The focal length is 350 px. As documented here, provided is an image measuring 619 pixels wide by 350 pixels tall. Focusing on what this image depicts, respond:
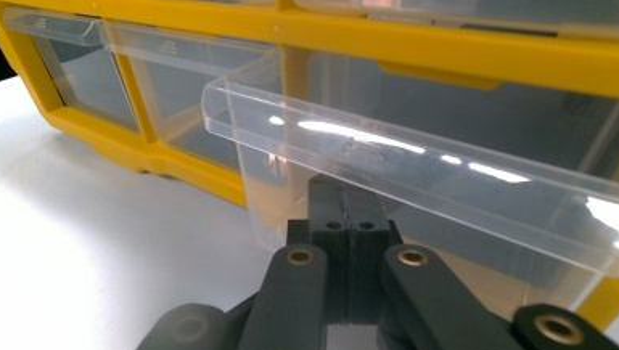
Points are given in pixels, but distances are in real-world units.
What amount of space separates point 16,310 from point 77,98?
172 mm

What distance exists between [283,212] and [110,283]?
4.17 inches

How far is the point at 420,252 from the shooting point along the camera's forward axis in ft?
0.246

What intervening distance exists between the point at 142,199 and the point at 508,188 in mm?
223

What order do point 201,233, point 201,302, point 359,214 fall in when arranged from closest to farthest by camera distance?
point 359,214 → point 201,302 → point 201,233

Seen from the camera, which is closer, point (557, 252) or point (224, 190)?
point (557, 252)

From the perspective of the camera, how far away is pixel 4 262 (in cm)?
19.0

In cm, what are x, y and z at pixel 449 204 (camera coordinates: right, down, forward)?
(2.9, 0.6, 7.2)

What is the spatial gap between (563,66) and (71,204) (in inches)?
10.53

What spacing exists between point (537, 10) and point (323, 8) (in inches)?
2.61

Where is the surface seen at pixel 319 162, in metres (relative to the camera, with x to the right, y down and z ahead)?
(0.002, -0.003, 0.089)

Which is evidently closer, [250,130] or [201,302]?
[250,130]

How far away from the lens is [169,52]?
0.168 metres

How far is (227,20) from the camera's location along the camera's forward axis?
14.5cm

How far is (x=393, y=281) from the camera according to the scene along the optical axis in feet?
0.223

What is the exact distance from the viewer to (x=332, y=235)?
8.2 centimetres

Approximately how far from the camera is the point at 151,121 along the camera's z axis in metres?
0.231

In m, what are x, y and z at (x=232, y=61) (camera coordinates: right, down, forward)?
(-0.033, -0.049, 0.150)

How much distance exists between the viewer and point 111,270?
184 millimetres

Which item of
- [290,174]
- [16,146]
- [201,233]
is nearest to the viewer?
[290,174]

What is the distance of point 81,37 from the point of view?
198 mm

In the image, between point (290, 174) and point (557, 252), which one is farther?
point (290, 174)

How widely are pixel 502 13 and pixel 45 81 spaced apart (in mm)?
326
